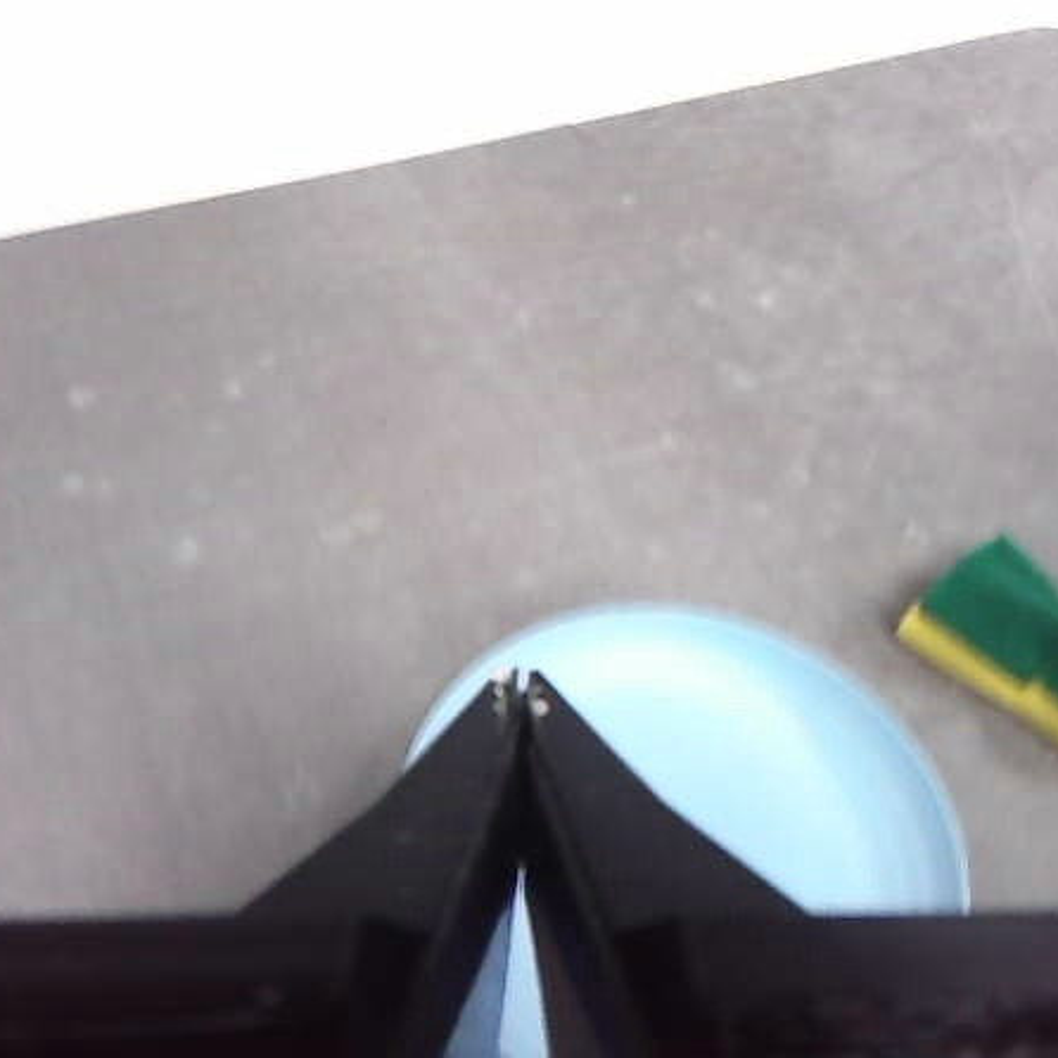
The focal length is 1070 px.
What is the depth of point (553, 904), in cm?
9.8
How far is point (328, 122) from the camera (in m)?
0.782
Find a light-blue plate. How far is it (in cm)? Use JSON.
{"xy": [755, 738], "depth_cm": 44.5}
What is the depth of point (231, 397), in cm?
61.2
